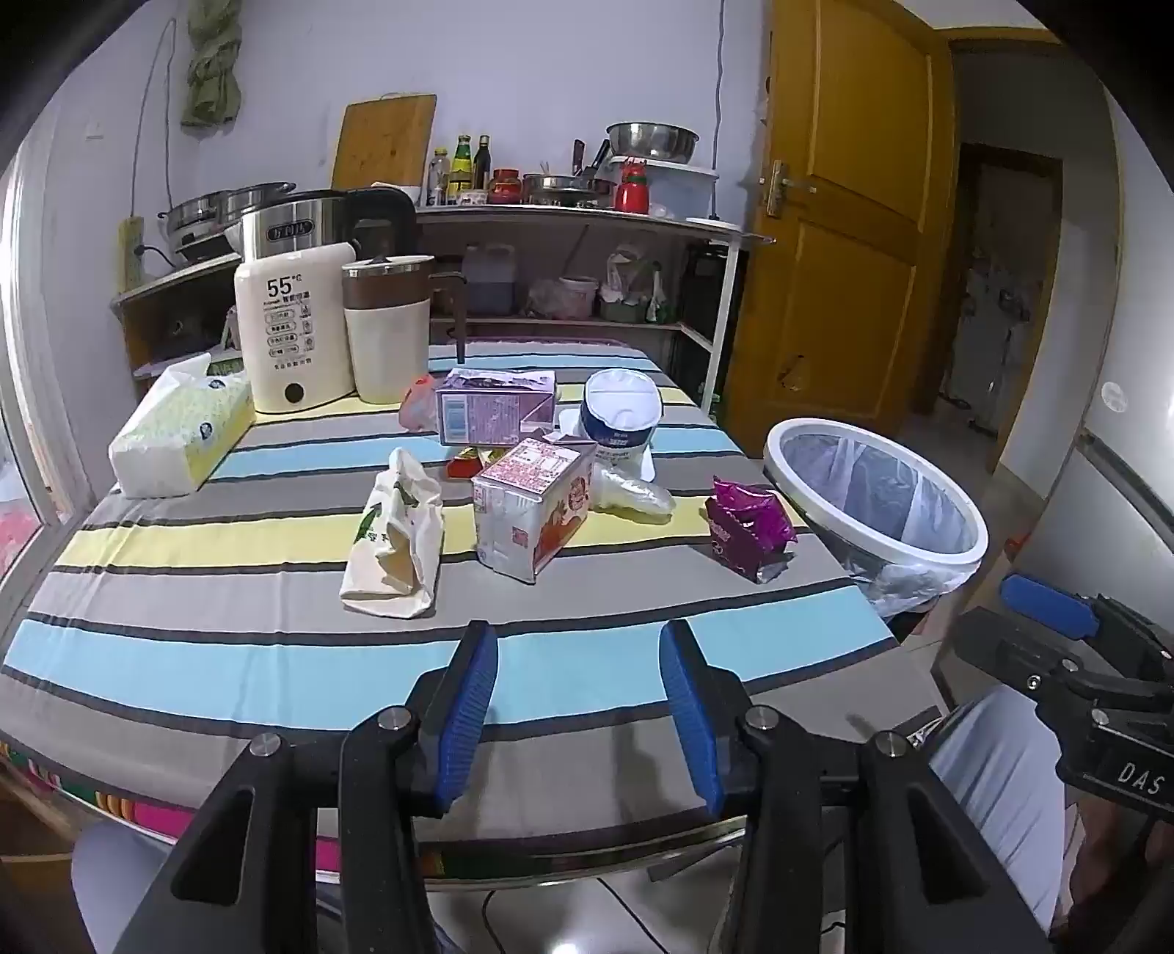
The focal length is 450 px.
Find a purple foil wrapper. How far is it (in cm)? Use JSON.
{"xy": [748, 525], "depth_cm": 22.8}
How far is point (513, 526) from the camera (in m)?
0.208
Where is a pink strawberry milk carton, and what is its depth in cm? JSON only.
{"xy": [531, 505], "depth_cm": 19.7}
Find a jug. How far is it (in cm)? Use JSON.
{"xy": [388, 330], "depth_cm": 35.4}
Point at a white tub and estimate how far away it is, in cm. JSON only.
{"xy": [622, 414], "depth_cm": 25.6}
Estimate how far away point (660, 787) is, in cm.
14.0
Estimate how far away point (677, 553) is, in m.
0.252
